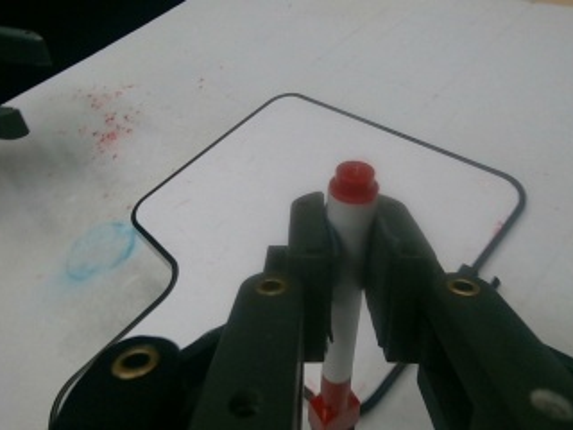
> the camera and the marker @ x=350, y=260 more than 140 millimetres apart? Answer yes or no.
no
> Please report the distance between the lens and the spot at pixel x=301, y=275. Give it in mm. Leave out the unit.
77
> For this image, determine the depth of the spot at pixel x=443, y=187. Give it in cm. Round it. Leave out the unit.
22
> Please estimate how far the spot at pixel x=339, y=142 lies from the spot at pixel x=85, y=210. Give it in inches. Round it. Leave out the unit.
8
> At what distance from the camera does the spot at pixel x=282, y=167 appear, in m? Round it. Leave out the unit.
0.26
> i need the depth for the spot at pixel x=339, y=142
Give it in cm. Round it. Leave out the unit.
27
